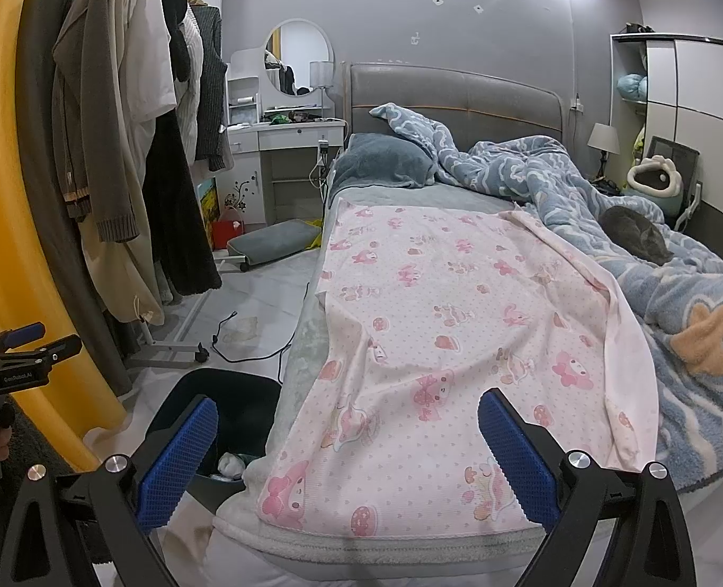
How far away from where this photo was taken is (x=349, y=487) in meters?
0.23

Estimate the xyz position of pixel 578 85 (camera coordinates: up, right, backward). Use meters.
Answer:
(1.576, 1.665, -1.667)

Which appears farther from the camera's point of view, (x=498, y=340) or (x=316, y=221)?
(x=316, y=221)

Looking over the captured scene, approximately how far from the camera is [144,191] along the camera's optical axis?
65.9 cm

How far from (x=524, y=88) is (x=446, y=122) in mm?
689

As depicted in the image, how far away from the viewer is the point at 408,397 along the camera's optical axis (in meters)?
0.30

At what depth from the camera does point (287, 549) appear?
0.658 feet

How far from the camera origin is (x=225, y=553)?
22.6 centimetres

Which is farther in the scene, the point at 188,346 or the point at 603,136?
the point at 603,136

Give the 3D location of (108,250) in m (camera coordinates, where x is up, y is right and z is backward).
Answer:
(0.104, -0.581, -0.581)

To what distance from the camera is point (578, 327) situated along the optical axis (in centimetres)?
41.2

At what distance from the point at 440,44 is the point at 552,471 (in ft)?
7.62

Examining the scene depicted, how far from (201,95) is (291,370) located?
111.5cm

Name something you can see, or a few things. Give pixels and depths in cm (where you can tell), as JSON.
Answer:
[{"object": "grey cat", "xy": [636, 232]}, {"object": "blue quilt", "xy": [586, 197], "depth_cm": 87.2}, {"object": "pink patterned sheet", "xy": [454, 314], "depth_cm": 45.0}, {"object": "bin", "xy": [237, 393], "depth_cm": 58.0}]

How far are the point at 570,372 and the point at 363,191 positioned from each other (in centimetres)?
91.2

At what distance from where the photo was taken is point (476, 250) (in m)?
0.65

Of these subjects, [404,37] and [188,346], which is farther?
[404,37]

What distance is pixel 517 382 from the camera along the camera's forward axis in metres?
0.33
